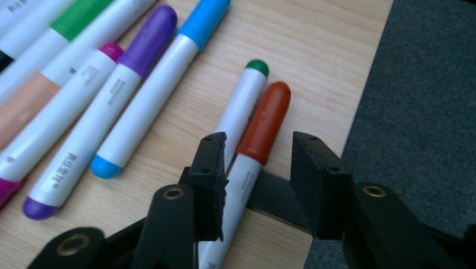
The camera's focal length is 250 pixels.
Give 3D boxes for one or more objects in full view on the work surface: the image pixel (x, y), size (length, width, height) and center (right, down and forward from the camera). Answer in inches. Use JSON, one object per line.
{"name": "purple marker", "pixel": [70, 163], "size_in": [5.2, 0.7, 0.6], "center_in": [-2.8, -0.6, 5.4]}

